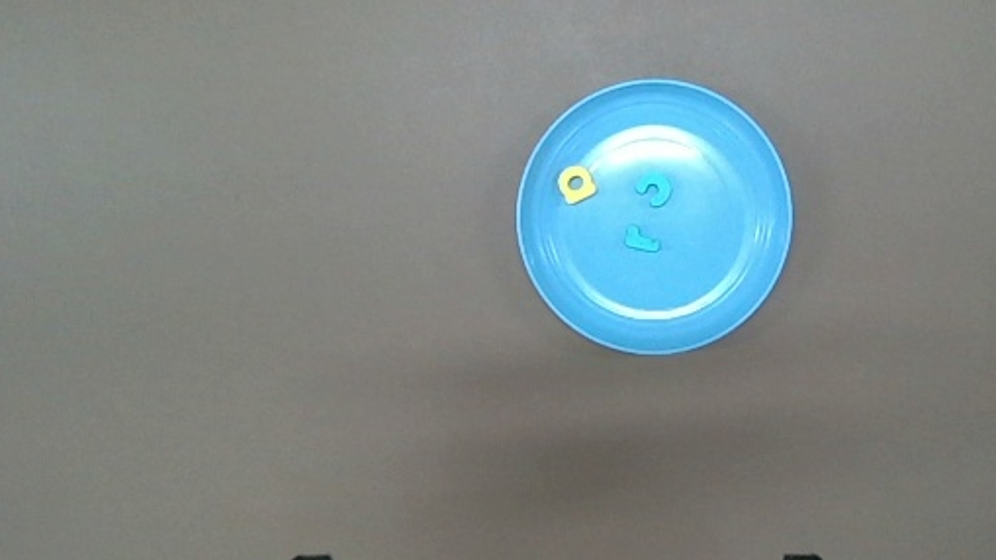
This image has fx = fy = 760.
Q1. So how far away from us is the blue plate in this picture?
A1. Roughly 0.565 meters.

Q2. What does the blue plate measure across?
A2. Looks like 0.199 meters.

